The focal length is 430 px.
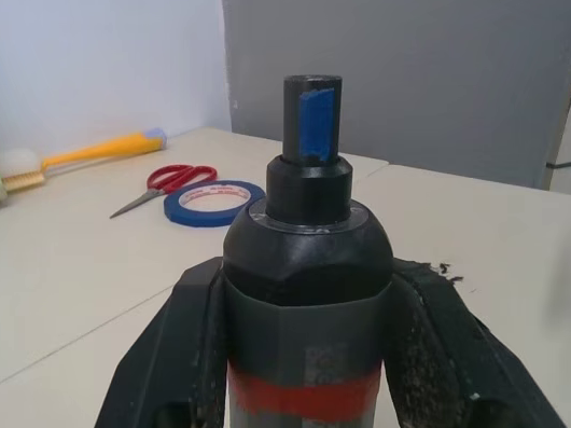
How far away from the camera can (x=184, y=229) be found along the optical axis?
402 mm

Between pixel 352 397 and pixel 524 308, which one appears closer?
pixel 352 397

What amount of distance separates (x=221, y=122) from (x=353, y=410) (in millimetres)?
763

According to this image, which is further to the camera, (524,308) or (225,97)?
(225,97)

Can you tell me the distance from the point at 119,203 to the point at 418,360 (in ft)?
1.466

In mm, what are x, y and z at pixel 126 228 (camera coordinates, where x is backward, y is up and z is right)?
(-408, -14, -155)

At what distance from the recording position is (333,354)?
0.252ft

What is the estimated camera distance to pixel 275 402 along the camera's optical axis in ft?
0.264

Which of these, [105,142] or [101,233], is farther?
[105,142]

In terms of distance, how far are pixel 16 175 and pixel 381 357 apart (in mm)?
559

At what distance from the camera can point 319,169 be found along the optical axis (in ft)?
0.249

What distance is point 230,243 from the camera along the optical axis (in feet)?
0.269

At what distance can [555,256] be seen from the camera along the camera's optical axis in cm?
32.8

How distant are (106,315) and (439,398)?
0.265 m

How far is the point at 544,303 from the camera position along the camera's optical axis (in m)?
0.278

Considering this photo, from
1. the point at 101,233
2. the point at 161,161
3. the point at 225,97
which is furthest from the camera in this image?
the point at 225,97

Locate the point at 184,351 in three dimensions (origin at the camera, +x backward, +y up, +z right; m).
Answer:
(-0.063, -0.021, -0.015)

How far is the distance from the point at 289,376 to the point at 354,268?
0.024 meters

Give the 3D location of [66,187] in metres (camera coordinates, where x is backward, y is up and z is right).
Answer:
(-0.519, 0.034, -0.274)

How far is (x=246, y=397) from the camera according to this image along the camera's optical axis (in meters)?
0.085

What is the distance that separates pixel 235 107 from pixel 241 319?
0.763 meters

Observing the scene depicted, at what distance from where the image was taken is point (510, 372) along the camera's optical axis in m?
0.063

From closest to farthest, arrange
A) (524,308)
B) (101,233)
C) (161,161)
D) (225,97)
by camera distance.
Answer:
1. (524,308)
2. (101,233)
3. (161,161)
4. (225,97)
